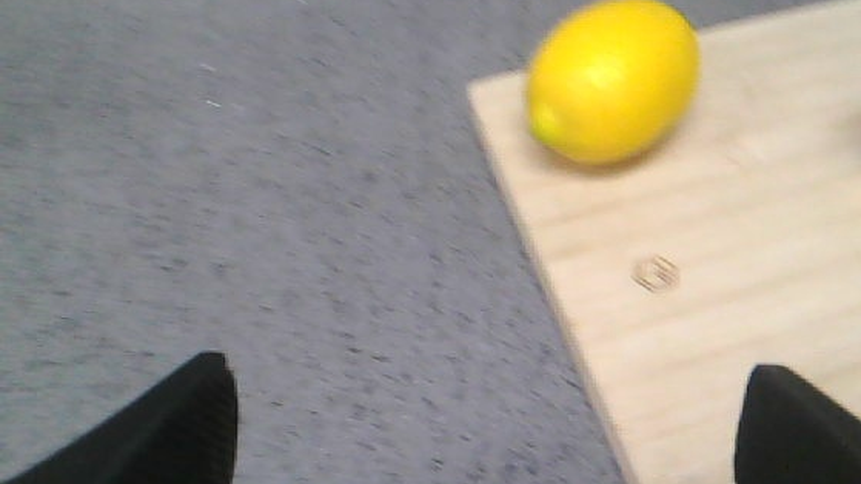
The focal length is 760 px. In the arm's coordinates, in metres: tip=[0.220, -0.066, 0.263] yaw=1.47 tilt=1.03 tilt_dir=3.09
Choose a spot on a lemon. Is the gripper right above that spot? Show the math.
Lemon: at (613, 71)
Where the gripper would land: below the image
Error right in the image ≈ 0.043 m
Error up in the image ≈ 0.175 m
Image right, in the arm's axes = (cos(yaw), sin(yaw)) = (cos(1.47), sin(1.47)) = (0.101, 0.995)
Image up, in the arm's axes = (-sin(yaw), cos(yaw)) = (-0.995, 0.101)
Move = error right × image right + error up × image up = 0.043 × (0.101, 0.995) + 0.175 × (-0.995, 0.101) = (-0.170, 0.060) m
New position = tip + move = (0.220, -0.066) + (-0.170, 0.060) = (0.050, -0.006) m
Distance to move = √((-0.170)² + 0.060²) = 0.180 m
Lined up (within 0.02 m)? 0.180 ≥ 0.02, so no
